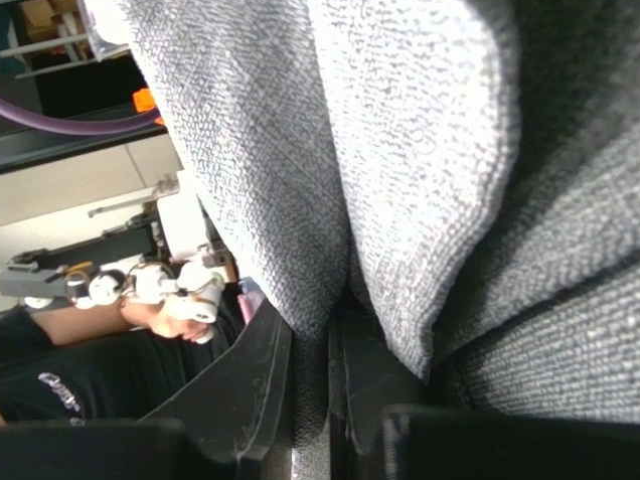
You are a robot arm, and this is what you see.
Quick one: depth of the surface at 280,92? Tell me briefly.
Answer: 0.110 m from the camera.
Quick one: depth of the surface at 420,168? Tell me briefly.
Answer: 0.086 m from the camera.
Quick one: depth of the surface at 487,83? Tell me briefly.
Answer: 0.071 m from the camera.
Quick one: depth of the surface at 234,97? Tell me briefly.
Answer: 0.111 m from the camera.
